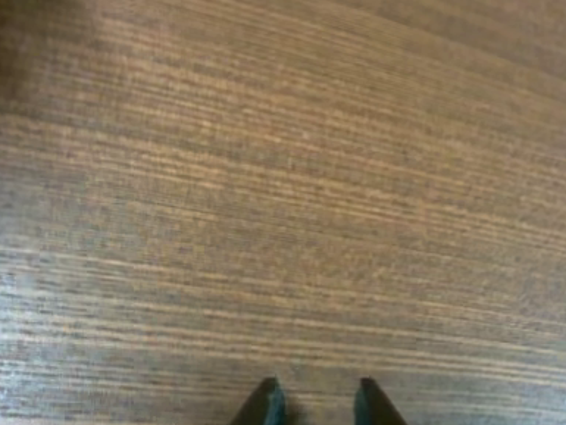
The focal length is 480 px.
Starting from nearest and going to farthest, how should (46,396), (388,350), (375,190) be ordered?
(46,396) → (388,350) → (375,190)

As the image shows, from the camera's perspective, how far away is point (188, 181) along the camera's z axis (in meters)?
0.126

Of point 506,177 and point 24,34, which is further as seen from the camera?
point 506,177

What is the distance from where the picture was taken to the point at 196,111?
0.135 metres

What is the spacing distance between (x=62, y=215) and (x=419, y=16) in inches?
5.56

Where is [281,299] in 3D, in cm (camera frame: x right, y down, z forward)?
(0.0, 2.1, 11.8)

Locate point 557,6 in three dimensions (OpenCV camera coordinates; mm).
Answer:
(123, -92, 207)

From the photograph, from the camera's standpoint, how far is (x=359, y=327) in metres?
0.119

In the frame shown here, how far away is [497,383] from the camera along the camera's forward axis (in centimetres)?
12.1

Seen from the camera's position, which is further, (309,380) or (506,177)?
(506,177)

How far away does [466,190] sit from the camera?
14.8 cm

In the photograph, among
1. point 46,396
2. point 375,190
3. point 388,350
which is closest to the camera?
point 46,396

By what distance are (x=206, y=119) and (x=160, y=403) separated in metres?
0.074

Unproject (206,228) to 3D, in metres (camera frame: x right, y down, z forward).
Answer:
(-0.019, 0.004, 0.121)

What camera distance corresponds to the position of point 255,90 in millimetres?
144

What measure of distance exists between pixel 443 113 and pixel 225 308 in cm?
9.9

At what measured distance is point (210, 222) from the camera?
4.81 inches

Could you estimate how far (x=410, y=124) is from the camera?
6.05 inches

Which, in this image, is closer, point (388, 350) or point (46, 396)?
point (46, 396)

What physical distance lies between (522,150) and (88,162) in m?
0.138

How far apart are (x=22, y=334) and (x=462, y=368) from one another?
10.4cm

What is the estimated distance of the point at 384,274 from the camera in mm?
127

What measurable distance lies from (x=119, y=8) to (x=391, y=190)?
95 millimetres
